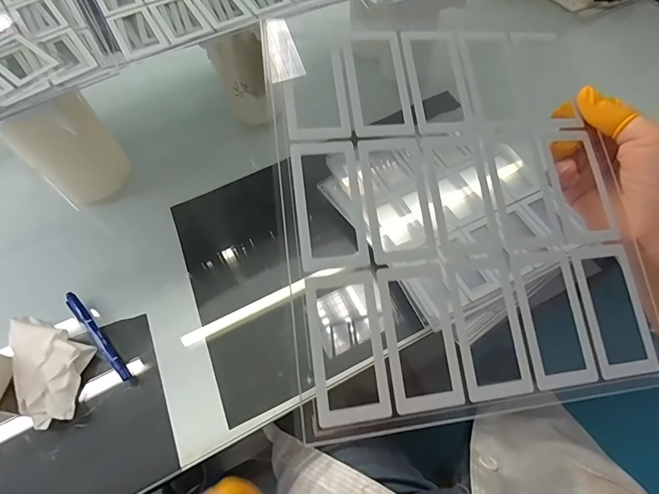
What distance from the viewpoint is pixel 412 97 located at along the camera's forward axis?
0.859ft

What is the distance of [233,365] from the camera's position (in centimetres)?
46.4

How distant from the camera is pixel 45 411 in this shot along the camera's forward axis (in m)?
0.426

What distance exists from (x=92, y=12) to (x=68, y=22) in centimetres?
2.6

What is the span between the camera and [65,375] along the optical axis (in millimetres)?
436

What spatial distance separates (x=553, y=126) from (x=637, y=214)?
82mm

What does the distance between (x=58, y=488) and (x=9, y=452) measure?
63 mm

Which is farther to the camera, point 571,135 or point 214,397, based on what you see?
point 214,397

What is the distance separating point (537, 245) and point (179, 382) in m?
0.388

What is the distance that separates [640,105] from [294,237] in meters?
1.173

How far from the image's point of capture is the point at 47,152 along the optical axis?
1.670ft

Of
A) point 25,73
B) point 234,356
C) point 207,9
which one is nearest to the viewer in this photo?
point 25,73

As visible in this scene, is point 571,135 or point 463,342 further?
point 571,135

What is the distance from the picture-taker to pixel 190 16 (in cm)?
39.2

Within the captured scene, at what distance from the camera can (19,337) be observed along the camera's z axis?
44.7 cm

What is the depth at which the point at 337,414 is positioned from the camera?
212mm

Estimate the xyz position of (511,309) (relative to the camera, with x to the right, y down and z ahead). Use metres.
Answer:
(0.111, 0.038, 0.236)

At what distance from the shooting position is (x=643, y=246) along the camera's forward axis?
254 mm

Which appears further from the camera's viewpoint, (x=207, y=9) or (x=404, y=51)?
(x=207, y=9)

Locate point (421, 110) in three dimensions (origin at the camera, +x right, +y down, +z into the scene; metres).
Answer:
(0.062, -0.092, 0.258)

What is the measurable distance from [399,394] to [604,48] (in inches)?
42.80

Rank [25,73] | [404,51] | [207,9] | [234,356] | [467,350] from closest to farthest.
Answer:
[467,350] < [404,51] < [25,73] < [207,9] < [234,356]

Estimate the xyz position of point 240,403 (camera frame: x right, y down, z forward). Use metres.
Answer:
(-0.098, 0.171, 0.439)
